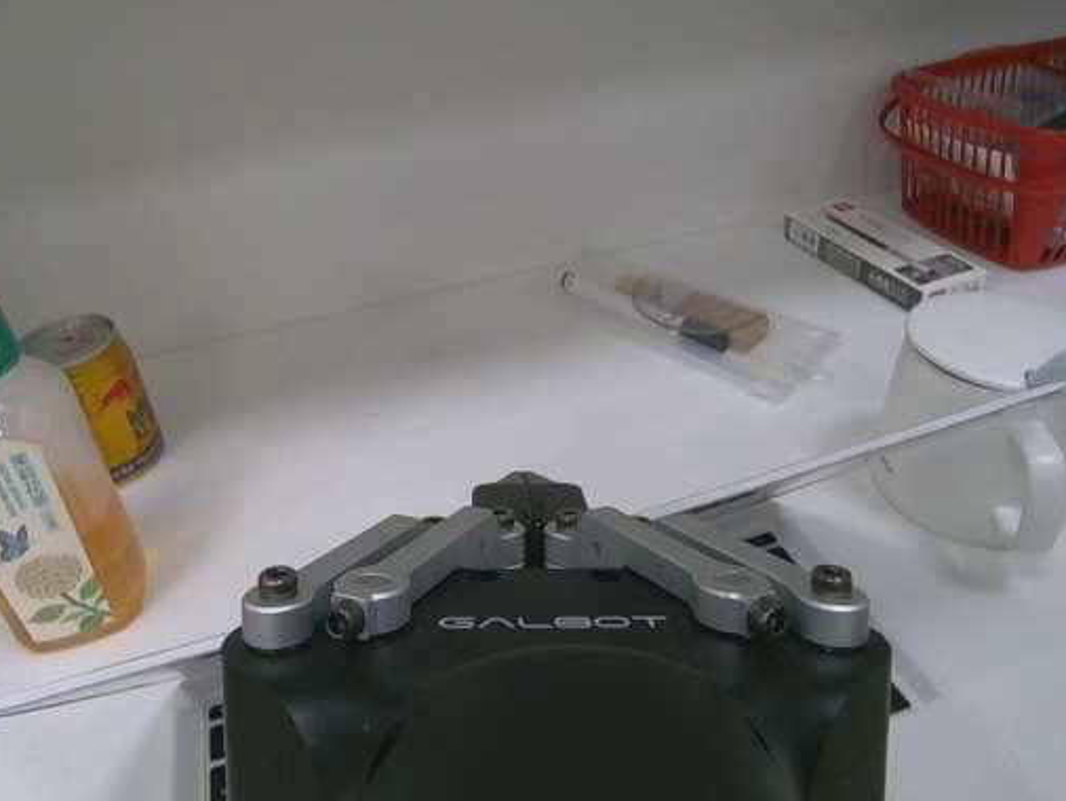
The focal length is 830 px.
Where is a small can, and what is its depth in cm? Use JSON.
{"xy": [85, 346], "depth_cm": 46.7}
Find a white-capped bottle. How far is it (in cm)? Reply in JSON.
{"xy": [5, 452], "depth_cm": 34.0}
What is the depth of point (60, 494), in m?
0.359
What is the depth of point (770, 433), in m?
0.487
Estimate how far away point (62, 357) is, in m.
0.458
